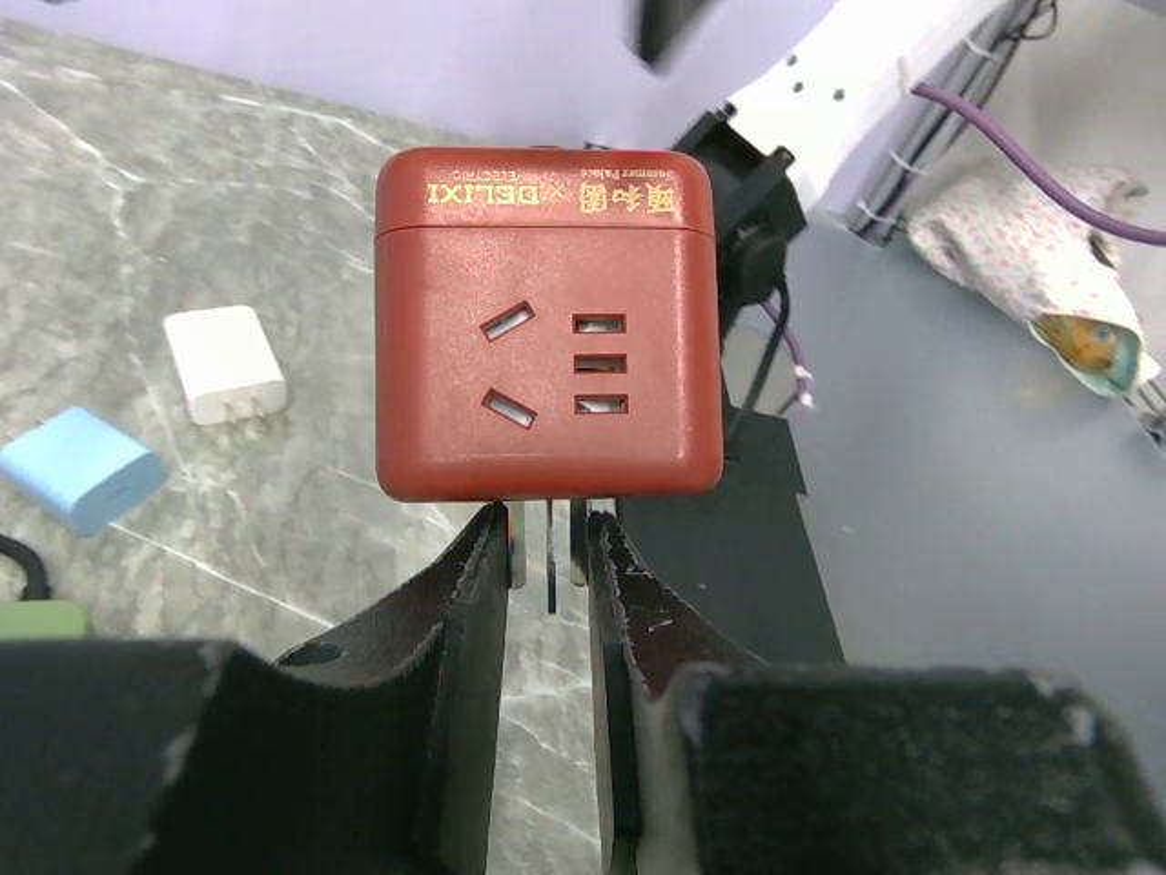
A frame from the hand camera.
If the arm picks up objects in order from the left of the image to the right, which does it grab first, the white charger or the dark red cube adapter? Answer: the white charger
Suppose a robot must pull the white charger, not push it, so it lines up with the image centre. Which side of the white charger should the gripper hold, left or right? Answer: right
